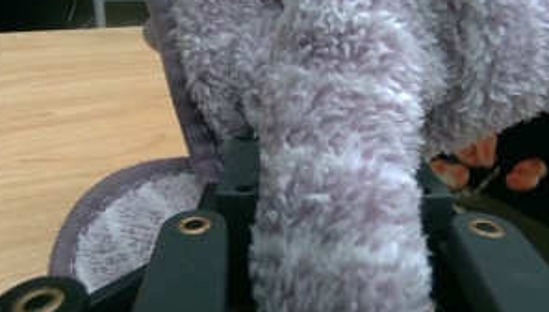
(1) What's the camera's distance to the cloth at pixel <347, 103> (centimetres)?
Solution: 7.3 centimetres
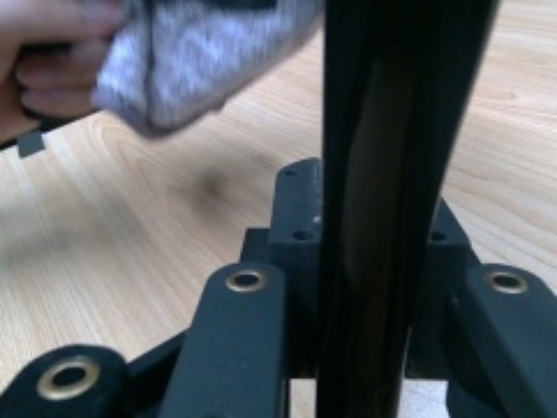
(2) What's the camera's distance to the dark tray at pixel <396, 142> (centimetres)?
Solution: 5.6 centimetres
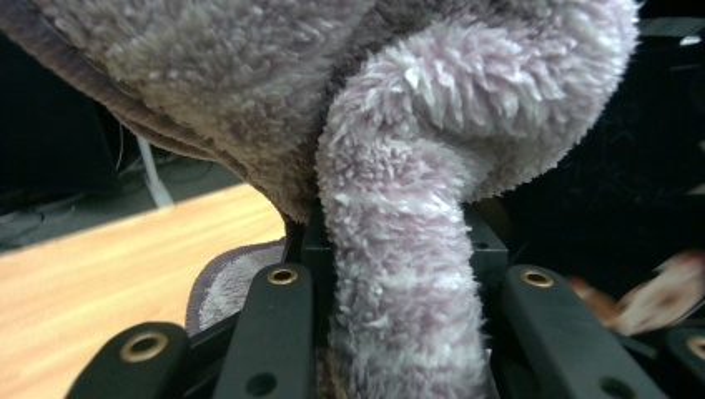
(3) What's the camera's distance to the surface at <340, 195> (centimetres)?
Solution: 7.0 centimetres
